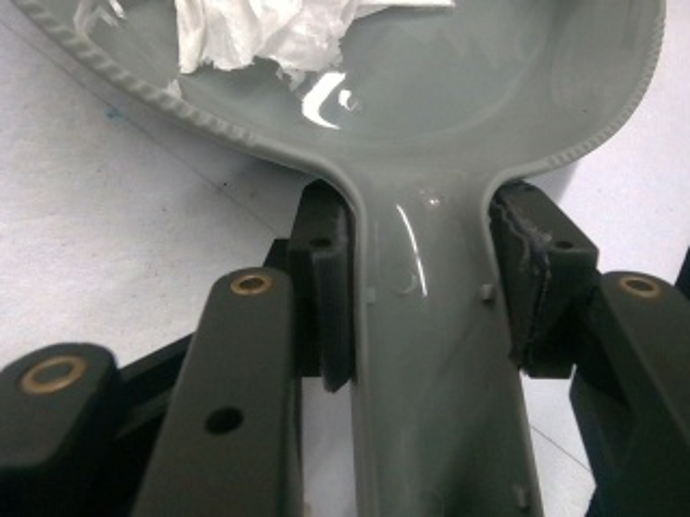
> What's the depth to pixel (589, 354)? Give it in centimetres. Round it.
7 centimetres
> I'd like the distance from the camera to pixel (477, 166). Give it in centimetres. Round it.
11 centimetres
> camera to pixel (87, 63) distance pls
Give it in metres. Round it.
0.09 metres
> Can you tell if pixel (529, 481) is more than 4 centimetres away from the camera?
yes
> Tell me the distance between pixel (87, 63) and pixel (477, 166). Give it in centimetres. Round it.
8 centimetres
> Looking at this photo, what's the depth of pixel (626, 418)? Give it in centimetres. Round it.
6 centimetres
